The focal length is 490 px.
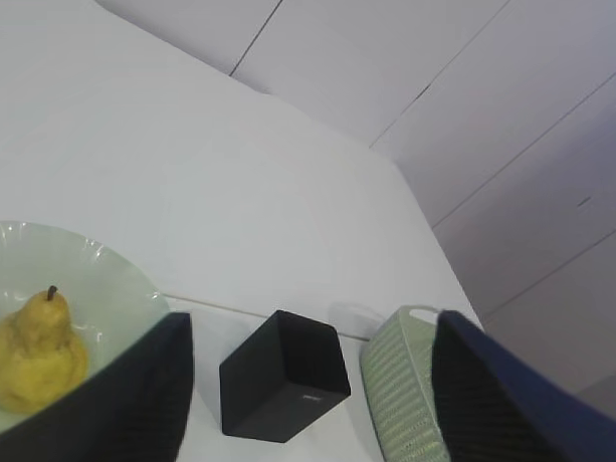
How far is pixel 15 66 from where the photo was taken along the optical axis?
24.36 inches

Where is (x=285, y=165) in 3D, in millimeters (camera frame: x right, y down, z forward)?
(-41, -121, 903)

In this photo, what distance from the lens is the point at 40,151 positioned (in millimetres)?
554

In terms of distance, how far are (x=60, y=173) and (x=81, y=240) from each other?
6.06 inches

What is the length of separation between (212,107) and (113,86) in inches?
7.40

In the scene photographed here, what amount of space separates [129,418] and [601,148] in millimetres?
1611

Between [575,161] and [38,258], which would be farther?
[575,161]

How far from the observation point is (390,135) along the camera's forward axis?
122.6cm

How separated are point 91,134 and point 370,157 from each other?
730mm

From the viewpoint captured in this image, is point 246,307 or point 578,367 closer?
point 246,307

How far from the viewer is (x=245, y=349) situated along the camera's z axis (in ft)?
1.581

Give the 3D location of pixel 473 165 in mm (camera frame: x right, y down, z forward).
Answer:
(458, -182, 1367)

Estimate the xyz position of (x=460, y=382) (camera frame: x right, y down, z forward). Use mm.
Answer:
(31, 31, 102)

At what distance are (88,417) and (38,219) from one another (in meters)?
0.481

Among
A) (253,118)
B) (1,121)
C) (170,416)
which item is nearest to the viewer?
(170,416)

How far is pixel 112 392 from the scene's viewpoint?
0.274 ft

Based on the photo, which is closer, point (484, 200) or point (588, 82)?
point (588, 82)

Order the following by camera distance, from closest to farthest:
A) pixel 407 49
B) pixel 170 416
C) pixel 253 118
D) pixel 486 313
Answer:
1. pixel 170 416
2. pixel 253 118
3. pixel 407 49
4. pixel 486 313

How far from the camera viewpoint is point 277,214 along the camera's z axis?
0.772 meters

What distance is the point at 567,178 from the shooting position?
4.868 feet

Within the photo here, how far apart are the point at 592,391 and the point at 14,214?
187.8 centimetres

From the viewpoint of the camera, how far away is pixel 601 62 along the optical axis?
46.99 inches

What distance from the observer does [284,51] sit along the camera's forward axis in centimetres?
100.2
